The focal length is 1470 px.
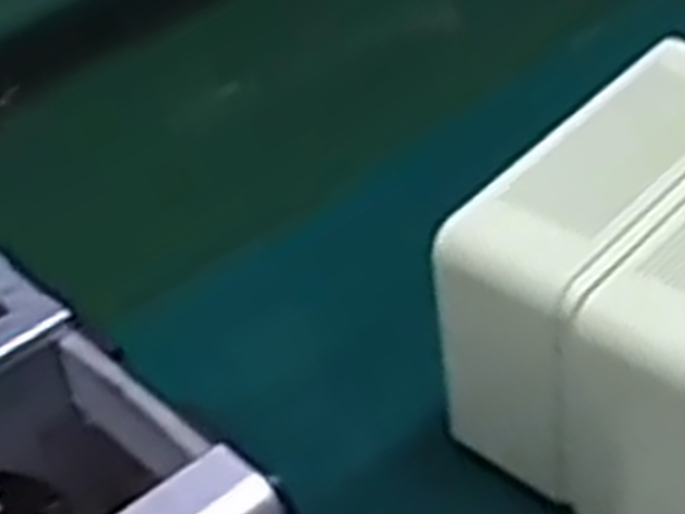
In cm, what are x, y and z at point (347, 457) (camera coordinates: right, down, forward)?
(0.2, 6.8, 50.1)

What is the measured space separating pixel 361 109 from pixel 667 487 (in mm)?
355

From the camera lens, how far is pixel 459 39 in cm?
75.5

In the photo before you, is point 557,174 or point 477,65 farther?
point 477,65

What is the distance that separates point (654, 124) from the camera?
47.7 centimetres

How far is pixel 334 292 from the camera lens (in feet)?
1.851

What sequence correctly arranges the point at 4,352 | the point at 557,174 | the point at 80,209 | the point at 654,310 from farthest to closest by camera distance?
the point at 80,209, the point at 557,174, the point at 654,310, the point at 4,352

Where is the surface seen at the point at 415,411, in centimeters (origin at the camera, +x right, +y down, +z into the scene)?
(2.5, 5.4, 51.5)

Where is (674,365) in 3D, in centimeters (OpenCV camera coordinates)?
(9.2, 3.0, 40.3)

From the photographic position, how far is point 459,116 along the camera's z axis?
765 millimetres

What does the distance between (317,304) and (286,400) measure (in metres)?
0.050

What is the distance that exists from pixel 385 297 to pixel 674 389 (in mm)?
176

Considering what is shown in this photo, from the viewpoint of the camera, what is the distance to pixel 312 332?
549 millimetres

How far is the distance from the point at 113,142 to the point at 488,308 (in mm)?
331

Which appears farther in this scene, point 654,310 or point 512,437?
point 512,437

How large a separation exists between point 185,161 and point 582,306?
1.143 feet

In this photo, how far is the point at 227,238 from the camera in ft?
2.451

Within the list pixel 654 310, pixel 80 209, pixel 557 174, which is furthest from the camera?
pixel 80 209

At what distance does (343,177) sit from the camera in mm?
752

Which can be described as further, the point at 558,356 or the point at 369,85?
the point at 369,85

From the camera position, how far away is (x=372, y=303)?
0.559 meters

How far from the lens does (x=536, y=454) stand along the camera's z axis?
1.578ft

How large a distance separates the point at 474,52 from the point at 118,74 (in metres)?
0.176
